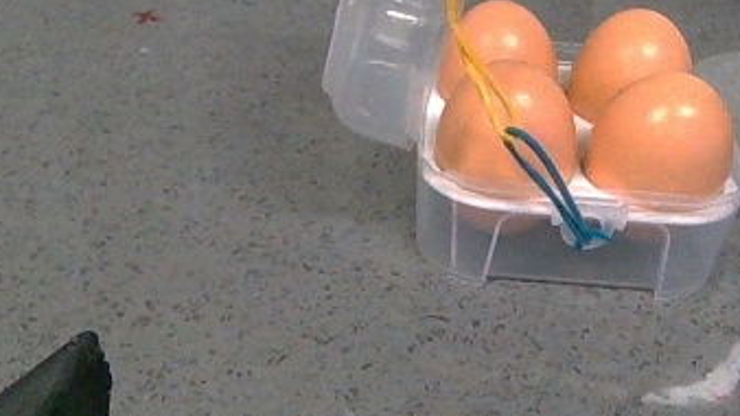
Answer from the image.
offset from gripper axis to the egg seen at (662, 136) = Right 6.9 cm; down 4.2 cm
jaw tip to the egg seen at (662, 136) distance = 16.2 cm
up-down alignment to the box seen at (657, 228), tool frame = Down 6.7 cm
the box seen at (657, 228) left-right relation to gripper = Right
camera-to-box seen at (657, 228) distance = 25.0 cm
